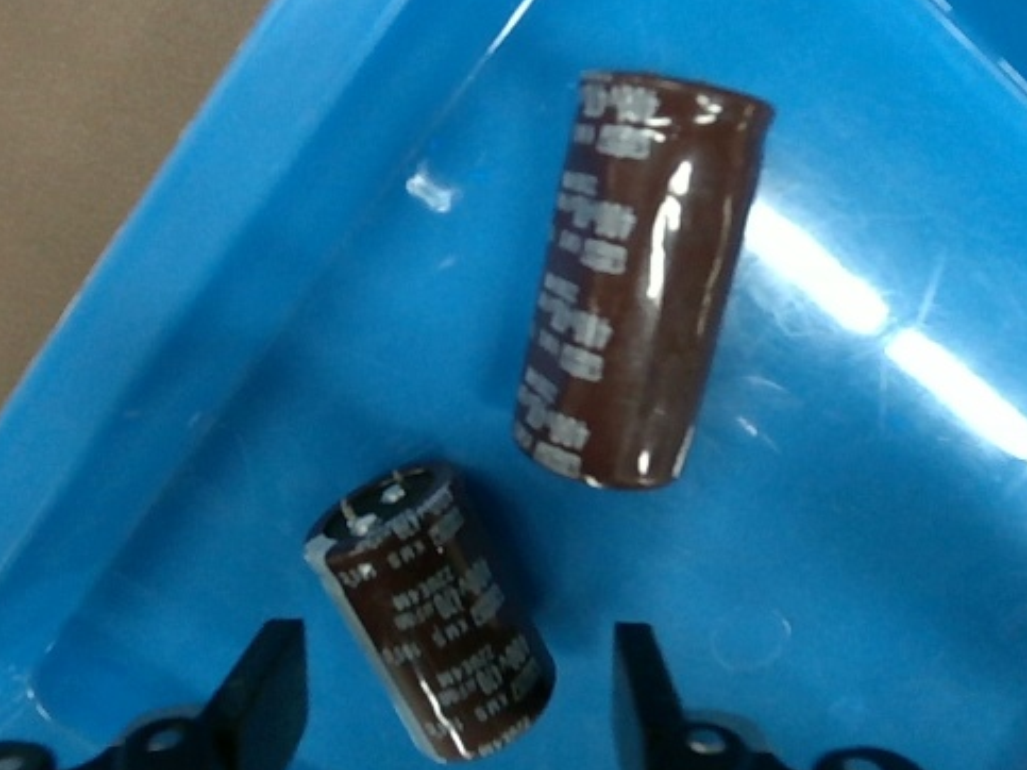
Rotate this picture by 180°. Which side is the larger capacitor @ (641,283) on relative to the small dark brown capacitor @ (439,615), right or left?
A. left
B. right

A.

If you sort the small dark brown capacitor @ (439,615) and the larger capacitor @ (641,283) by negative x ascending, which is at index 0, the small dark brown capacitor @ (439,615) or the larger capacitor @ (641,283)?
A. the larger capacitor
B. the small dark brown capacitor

A.

